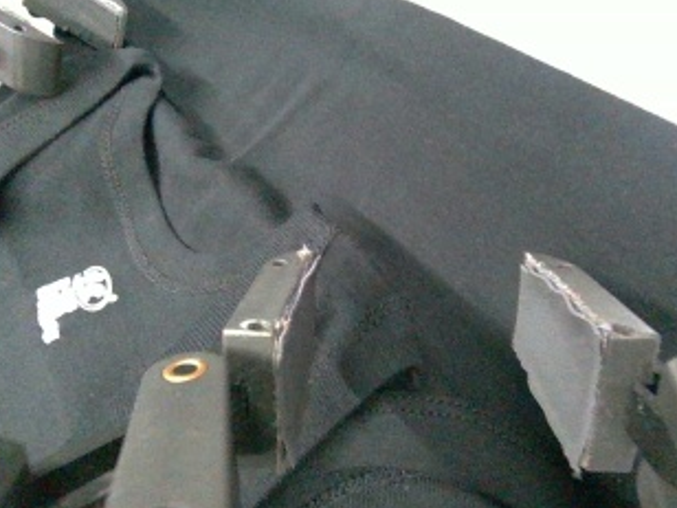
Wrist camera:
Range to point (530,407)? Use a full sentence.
Point (530,407) appears at a camera distance of 0.091 m.
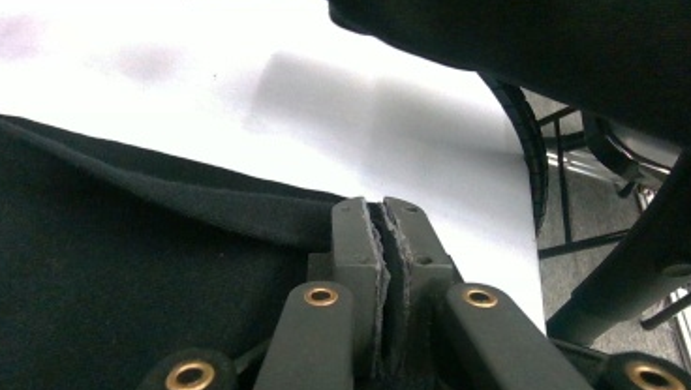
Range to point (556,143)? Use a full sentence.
Point (556,143) appears at a camera distance of 1.226 m.
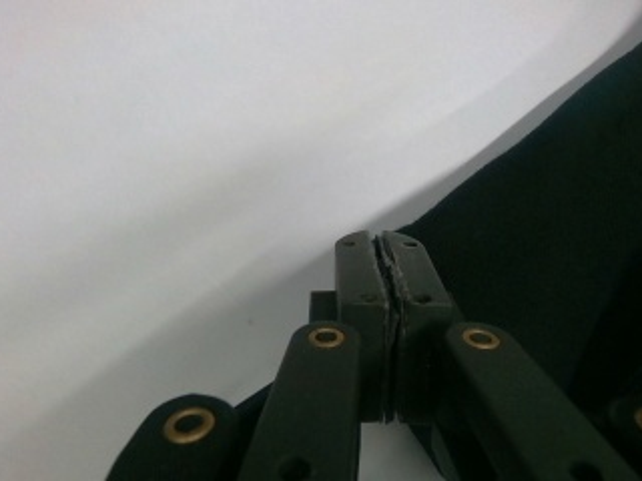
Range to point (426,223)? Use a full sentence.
Point (426,223) appears at a camera distance of 0.178 m.
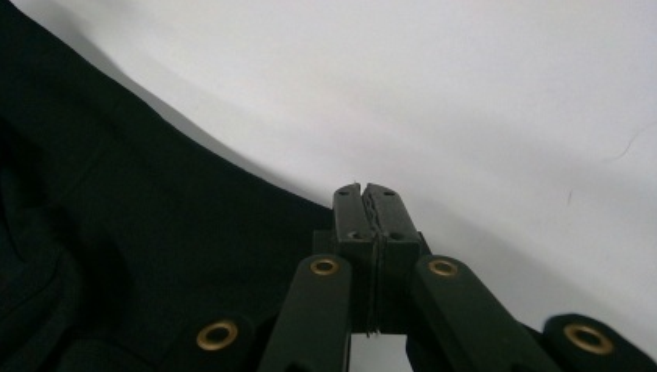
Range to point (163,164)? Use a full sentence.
Point (163,164) appears at a camera distance of 0.208 m.
